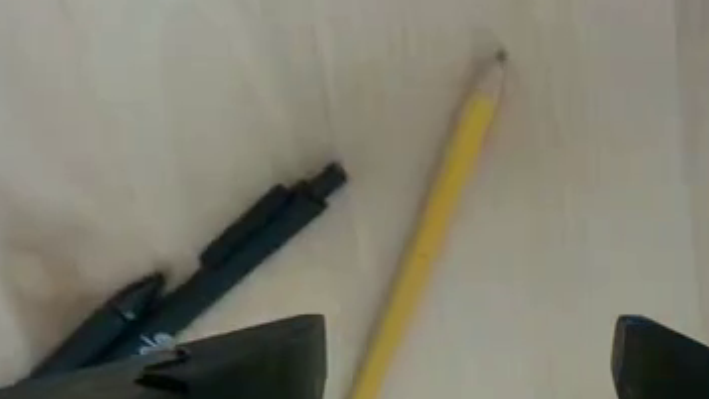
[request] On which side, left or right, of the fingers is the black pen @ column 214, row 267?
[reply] Compared with the jaws, the black pen @ column 214, row 267 is off to the left.
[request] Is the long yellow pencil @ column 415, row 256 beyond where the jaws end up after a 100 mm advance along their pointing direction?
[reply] no
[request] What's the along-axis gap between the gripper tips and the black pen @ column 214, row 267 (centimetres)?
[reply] The approach depth from the fingertips to the black pen @ column 214, row 267 is about 6.1 cm.
